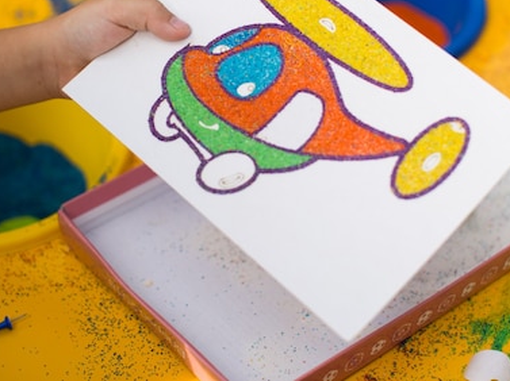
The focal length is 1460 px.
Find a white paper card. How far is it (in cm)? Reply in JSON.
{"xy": [309, 122], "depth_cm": 80.9}
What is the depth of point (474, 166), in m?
0.78
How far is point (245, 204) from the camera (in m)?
0.78
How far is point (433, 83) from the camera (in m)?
0.81
